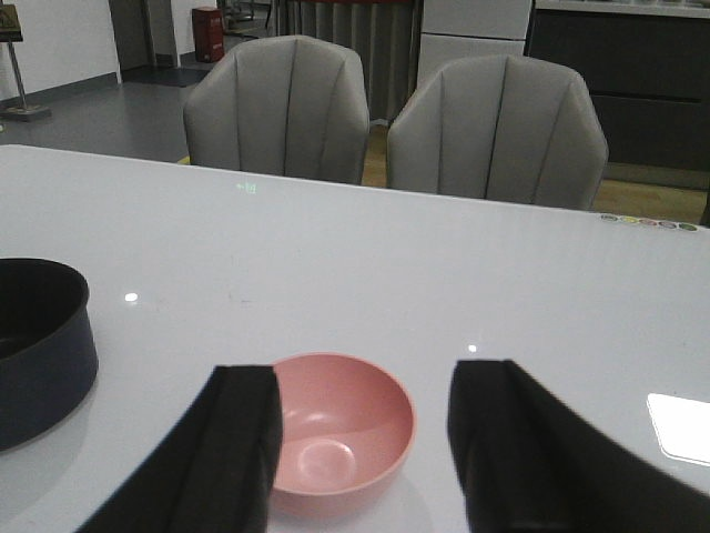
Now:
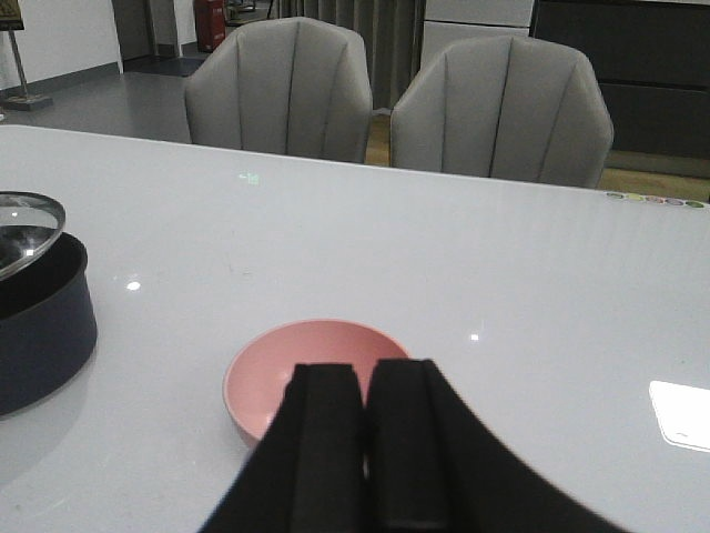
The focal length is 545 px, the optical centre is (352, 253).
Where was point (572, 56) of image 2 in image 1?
[567, 75]
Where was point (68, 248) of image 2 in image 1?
[68, 283]
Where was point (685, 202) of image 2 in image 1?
[678, 225]
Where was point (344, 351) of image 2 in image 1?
[345, 388]
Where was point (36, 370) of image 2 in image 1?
[38, 407]
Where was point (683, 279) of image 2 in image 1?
[677, 305]
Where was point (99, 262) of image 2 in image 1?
[99, 291]
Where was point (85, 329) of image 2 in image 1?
[86, 363]
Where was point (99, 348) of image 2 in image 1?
[99, 380]
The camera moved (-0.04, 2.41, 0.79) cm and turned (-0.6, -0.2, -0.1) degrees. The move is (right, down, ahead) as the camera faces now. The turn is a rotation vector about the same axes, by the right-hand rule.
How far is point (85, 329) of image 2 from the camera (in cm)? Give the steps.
In image 1: (86, 363)
Lens distortion: small
With the camera's turn undone = (86, 363) rotated by (0.6, 0.2, 0.1) degrees = (89, 356)
Shift in y = 356 - 329 = 27 px
Pixels from centre = 356 - 253 = 103 px
Depth = (focal length * move down - pixels from centre * move ahead) / shift = (545 * 2.41 - 103 * 0.79) / 27 = (1313.45 - 81.37) / 27 = 1232.08 / 27 = 45.6 cm
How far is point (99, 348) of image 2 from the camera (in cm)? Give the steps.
In image 1: (99, 380)
Lens distortion: small
With the camera's turn undone = (99, 380) rotated by (0.6, 0.2, 0.1) degrees = (102, 373)
Shift in y = 373 - 348 = 25 px
Pixels from centre = 373 - 253 = 120 px
Depth = (focal length * move down - pixels from centre * move ahead) / shift = (545 * 2.41 - 120 * 0.79) / 25 = (1313.45 - 94.8) / 25 = 1218.65 / 25 = 48.7 cm
